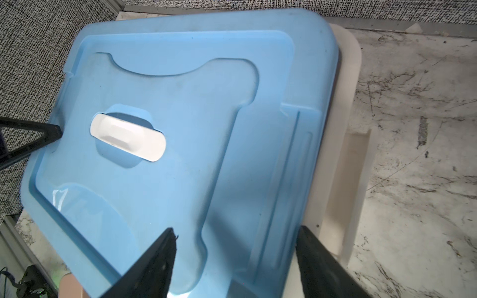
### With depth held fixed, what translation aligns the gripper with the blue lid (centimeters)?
left by 0.4, up by 7.0

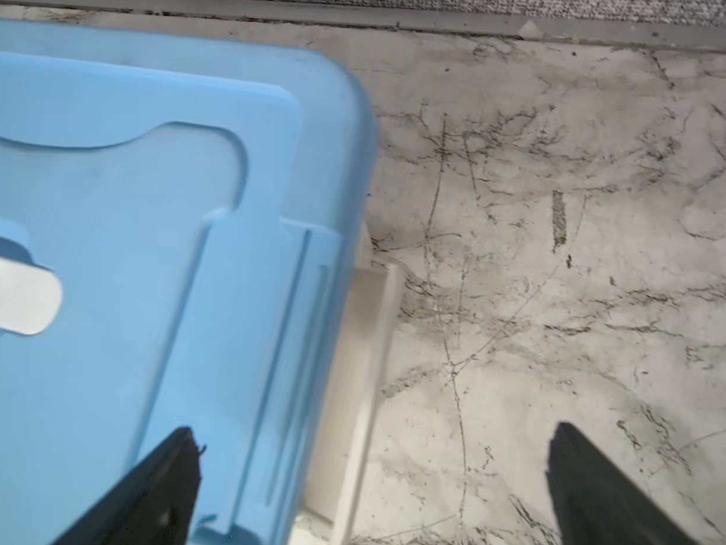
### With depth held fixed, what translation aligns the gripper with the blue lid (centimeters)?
left by 8.4, up by 3.5

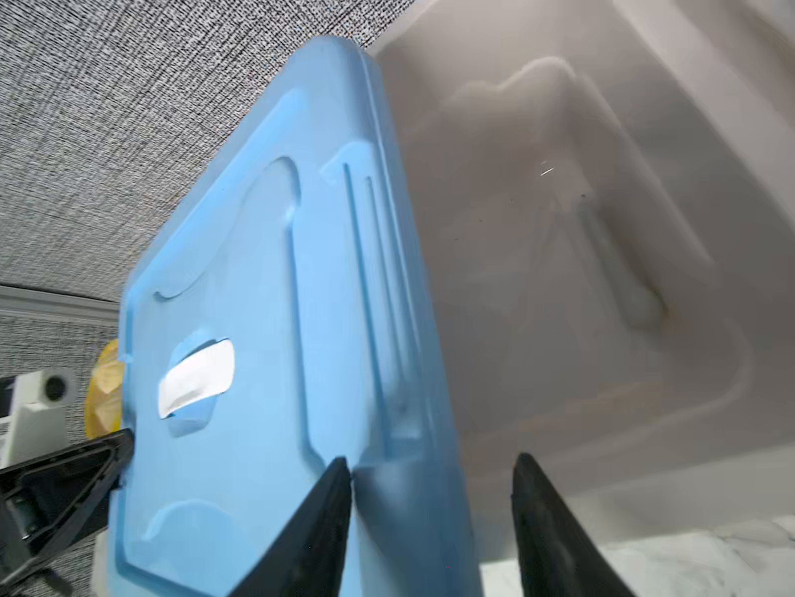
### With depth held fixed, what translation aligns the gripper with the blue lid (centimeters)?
left by 6.0, up by 3.0

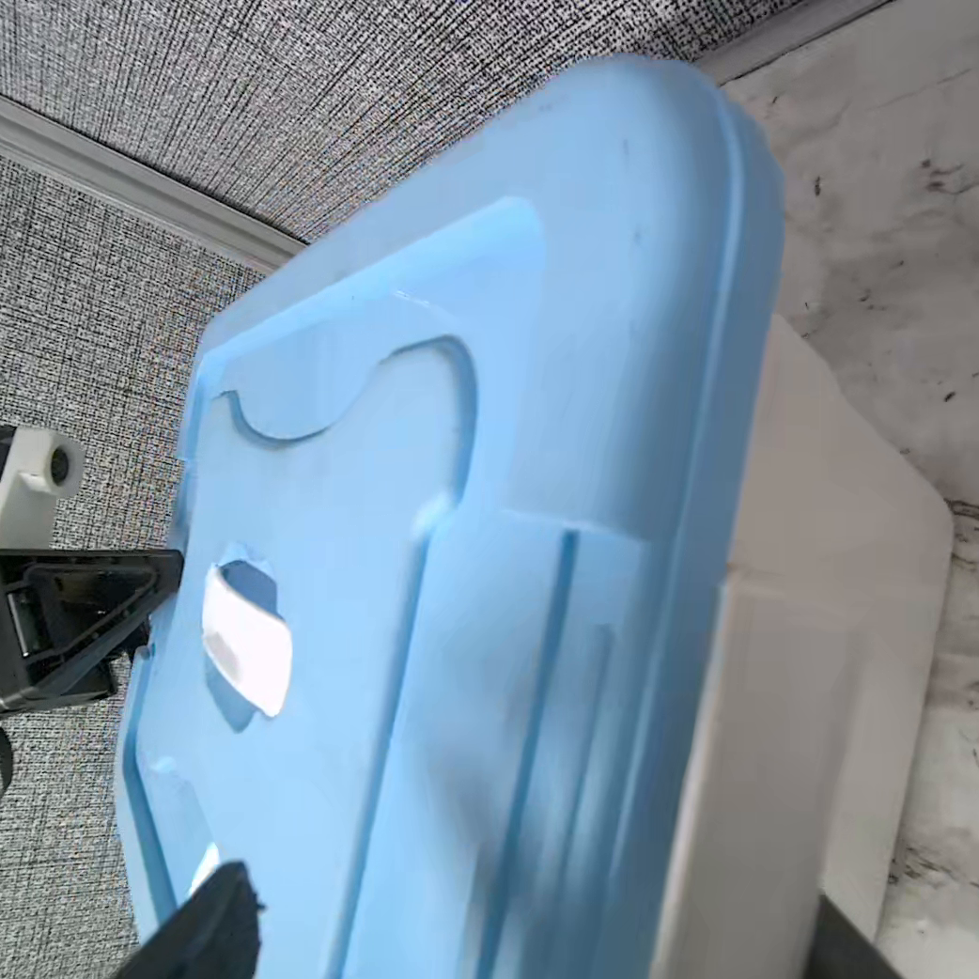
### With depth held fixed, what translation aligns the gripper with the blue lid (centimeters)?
left by 0.2, up by 5.4

